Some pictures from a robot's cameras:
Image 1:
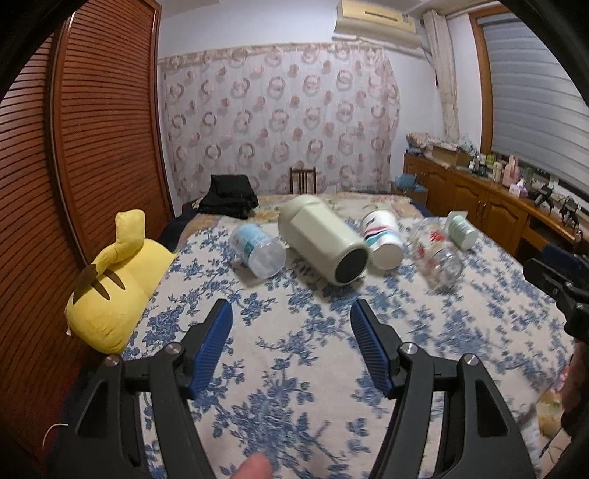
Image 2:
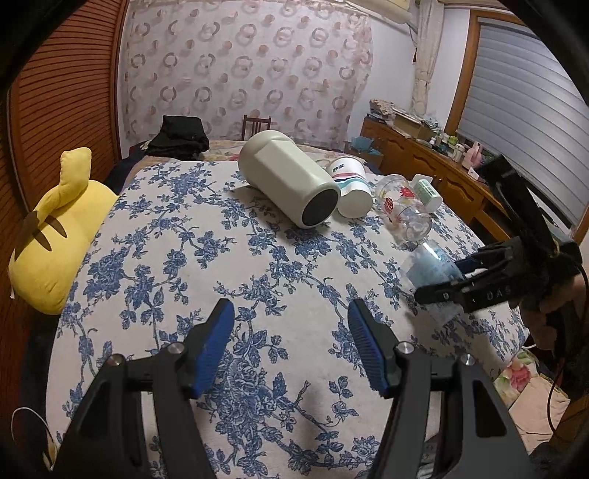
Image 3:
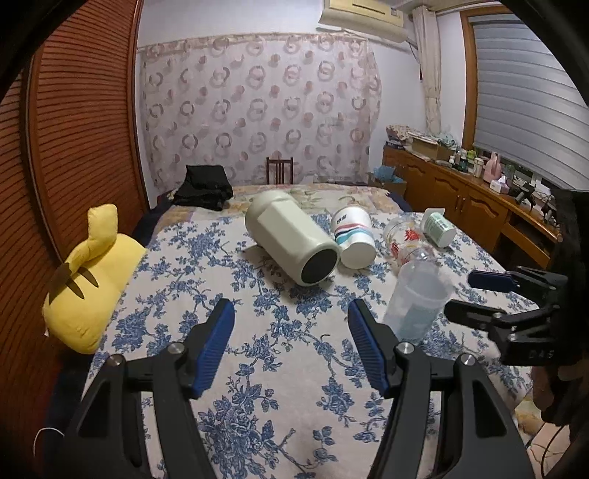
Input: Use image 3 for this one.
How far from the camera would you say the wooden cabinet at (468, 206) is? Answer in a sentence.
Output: The z-distance from the camera to the wooden cabinet at (468, 206) is 113.4cm.
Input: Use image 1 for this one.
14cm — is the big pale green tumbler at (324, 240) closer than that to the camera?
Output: no
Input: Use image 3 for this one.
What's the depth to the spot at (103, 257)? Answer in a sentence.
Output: The camera is separated from the spot at (103, 257) by 44.0cm.
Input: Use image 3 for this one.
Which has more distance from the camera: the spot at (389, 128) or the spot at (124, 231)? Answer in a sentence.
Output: Of the spot at (124, 231) and the spot at (389, 128), the one with the larger depth is the spot at (389, 128).
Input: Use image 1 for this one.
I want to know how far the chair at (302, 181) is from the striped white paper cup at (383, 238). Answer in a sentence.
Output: The distance separating the chair at (302, 181) and the striped white paper cup at (383, 238) is roughly 188.1cm.
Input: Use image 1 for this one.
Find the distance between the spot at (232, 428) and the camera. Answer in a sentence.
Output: The camera is separated from the spot at (232, 428) by 13.2cm.
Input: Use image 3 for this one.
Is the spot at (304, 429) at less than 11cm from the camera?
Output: no
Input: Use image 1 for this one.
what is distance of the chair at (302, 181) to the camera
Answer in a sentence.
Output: The camera sees the chair at (302, 181) at a depth of 208.6cm.
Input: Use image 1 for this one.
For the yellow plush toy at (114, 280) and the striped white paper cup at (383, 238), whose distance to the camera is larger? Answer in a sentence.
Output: Measured from the camera, the farther of the yellow plush toy at (114, 280) and the striped white paper cup at (383, 238) is the yellow plush toy.
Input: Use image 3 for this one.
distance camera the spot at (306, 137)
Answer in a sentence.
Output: Measured from the camera, the spot at (306, 137) is 191.5cm away.
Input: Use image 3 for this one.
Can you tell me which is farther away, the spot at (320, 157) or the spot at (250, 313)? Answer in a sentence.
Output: For the spot at (320, 157) versus the spot at (250, 313), the deeper object is the spot at (320, 157).
